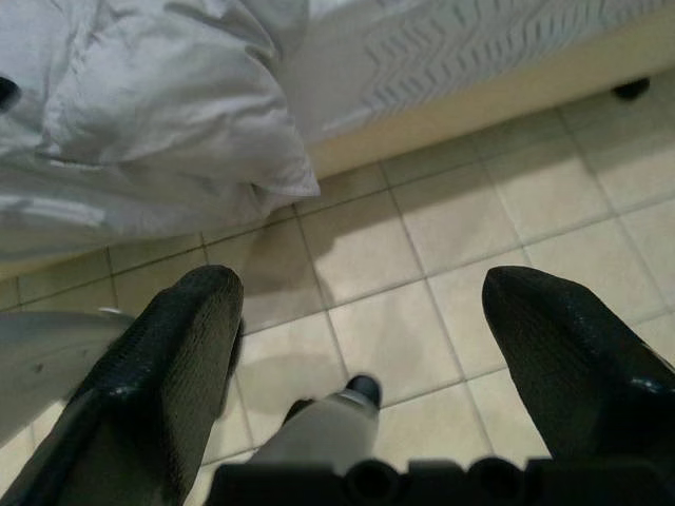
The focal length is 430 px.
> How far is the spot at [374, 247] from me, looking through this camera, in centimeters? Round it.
Roughly 76 cm.
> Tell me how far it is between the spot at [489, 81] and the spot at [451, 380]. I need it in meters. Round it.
Estimated: 0.46 m.
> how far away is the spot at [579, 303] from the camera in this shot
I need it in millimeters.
Its depth is about 74 mm.
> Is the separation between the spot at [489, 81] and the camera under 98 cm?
Yes
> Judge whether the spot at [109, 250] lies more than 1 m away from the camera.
No
